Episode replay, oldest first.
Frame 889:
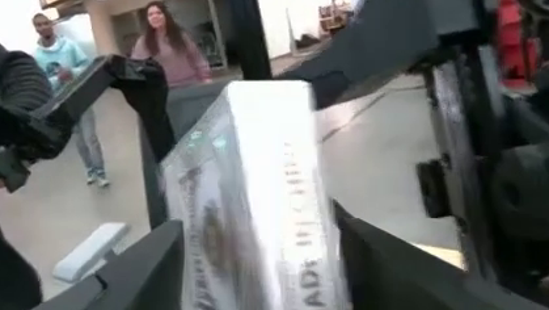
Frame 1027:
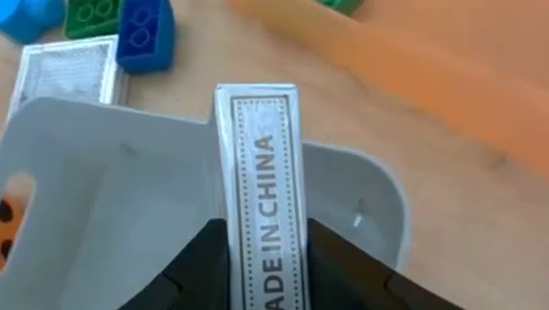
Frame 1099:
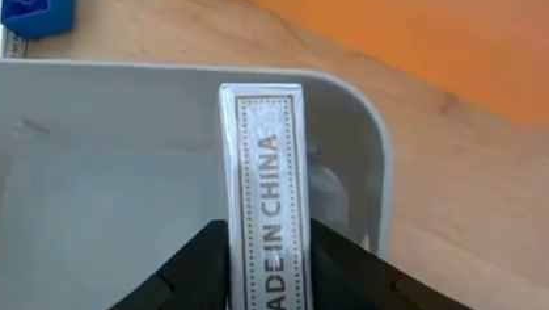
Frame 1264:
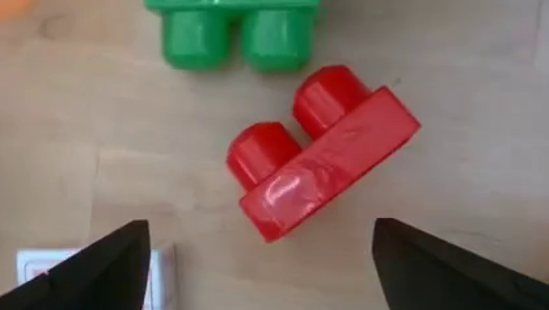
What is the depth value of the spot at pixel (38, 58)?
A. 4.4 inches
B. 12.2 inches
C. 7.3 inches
C
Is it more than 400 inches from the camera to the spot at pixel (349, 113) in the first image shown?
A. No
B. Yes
A
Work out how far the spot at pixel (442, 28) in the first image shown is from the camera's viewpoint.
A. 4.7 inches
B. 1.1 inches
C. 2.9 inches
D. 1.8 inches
A
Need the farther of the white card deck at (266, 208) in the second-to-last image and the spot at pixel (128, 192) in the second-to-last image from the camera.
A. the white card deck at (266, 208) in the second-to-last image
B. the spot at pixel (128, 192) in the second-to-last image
B
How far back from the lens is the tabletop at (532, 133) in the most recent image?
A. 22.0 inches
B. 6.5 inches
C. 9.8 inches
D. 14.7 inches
B
